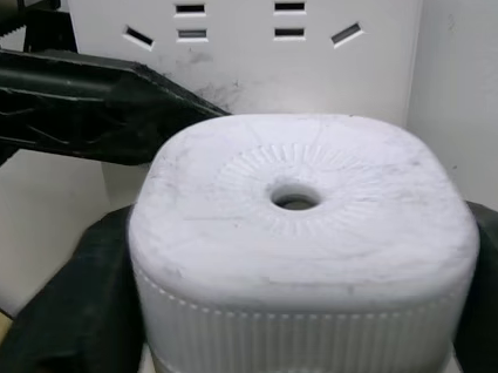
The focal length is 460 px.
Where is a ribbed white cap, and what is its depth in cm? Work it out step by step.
Position in the image: (319, 310)
Edge pixels: (136, 273), (471, 273)
Apparent size = 471 − 136 = 335 px
True size ≈ 4.9 cm
Distance from the camera = focal length × true size ÷ apparent size = 460 × 4.9 ÷ 335 = 6.7 cm
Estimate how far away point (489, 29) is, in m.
0.14
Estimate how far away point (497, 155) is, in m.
0.16
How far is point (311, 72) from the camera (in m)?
0.11
